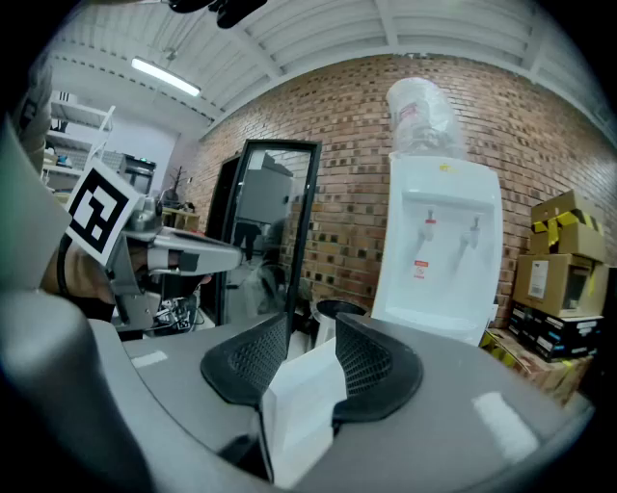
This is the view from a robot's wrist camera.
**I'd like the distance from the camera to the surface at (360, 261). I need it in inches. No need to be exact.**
about 29 in

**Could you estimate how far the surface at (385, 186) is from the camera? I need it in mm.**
about 690 mm

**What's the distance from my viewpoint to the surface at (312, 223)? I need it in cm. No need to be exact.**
about 88 cm

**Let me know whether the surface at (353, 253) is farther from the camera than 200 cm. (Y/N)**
N

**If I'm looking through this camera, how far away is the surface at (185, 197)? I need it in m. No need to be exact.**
about 2.27 m

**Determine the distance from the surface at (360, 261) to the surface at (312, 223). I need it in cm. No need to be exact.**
about 36 cm

